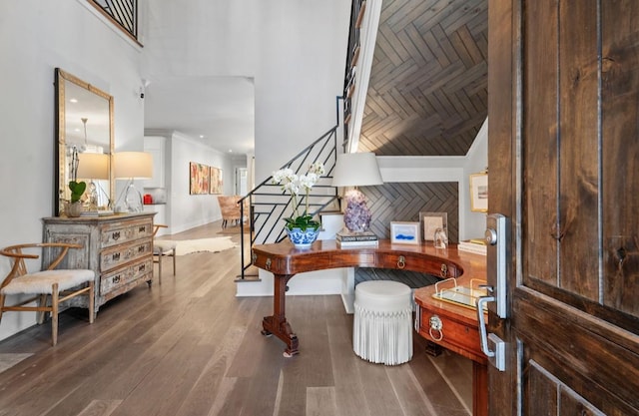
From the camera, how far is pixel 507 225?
730 millimetres

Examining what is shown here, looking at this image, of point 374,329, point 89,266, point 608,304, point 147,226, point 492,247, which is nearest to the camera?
point 608,304

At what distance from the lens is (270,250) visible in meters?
2.56

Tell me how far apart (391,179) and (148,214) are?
2768mm

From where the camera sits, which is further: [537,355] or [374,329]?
[374,329]

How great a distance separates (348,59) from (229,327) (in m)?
2.82

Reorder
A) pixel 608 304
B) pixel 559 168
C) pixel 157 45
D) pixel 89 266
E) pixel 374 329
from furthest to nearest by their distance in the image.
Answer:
pixel 157 45
pixel 89 266
pixel 374 329
pixel 559 168
pixel 608 304

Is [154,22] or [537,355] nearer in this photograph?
[537,355]

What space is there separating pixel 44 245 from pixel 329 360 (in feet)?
8.35

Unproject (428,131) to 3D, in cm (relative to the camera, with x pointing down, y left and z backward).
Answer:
(-62, -89, -275)

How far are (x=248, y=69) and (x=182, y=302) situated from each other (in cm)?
305

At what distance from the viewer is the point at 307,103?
14.6 ft

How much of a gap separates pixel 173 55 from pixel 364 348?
14.7 ft

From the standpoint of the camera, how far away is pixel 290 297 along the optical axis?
3.74 m

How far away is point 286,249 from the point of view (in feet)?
8.46

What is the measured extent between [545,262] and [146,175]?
13.4 feet

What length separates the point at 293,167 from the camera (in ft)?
14.6

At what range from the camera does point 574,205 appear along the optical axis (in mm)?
569

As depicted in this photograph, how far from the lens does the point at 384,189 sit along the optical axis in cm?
312

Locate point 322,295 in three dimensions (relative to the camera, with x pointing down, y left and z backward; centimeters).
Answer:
(99, -4, -380)

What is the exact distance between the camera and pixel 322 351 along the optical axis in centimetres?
241

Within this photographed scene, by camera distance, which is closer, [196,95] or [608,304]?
[608,304]

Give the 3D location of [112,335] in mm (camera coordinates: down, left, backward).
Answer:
(1023, 1659, -2711)
